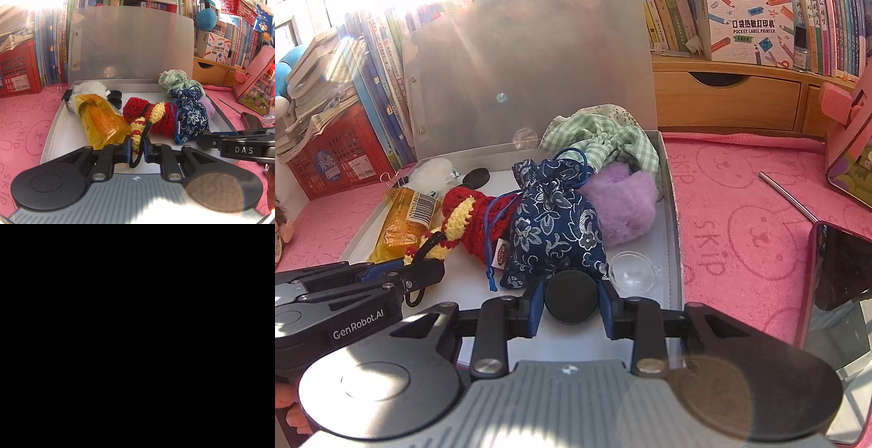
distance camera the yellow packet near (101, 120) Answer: Roughly 15.1 cm
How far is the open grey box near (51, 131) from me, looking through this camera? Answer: Roughly 14.5 cm
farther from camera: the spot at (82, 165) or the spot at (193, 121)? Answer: The spot at (193, 121)
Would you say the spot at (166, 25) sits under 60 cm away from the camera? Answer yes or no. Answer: Yes
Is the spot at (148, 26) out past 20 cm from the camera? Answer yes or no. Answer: Yes
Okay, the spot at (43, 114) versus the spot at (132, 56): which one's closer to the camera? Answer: The spot at (43, 114)
